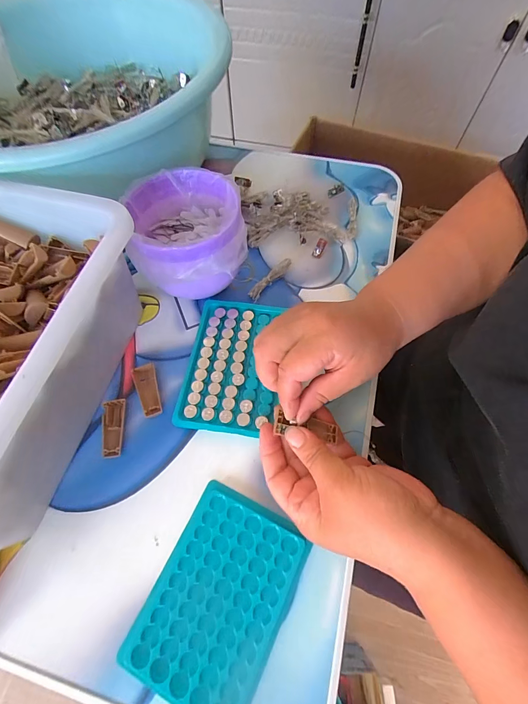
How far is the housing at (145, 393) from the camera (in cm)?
30.3
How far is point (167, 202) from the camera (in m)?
0.28
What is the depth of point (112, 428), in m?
0.28
